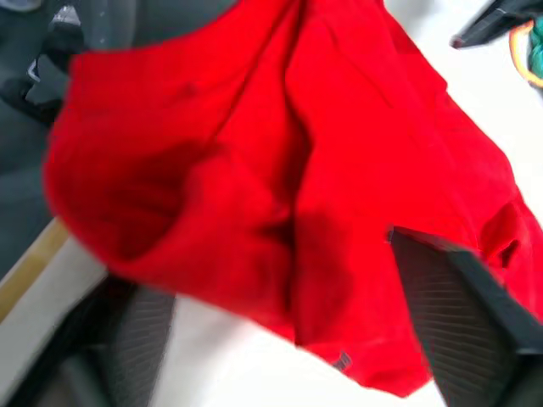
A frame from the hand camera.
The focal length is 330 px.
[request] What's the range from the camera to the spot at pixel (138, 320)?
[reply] 0.067 m
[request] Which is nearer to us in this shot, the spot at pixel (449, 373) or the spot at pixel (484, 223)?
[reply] the spot at pixel (449, 373)
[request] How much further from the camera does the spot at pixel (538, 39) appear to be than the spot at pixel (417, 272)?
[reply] 0.243 m
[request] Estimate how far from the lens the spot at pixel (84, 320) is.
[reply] 0.061 m
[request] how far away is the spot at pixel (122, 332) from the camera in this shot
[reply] 0.062 m
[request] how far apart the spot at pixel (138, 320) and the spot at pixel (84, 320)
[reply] 0.010 m
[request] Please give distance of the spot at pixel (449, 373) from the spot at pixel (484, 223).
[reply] 0.173 m
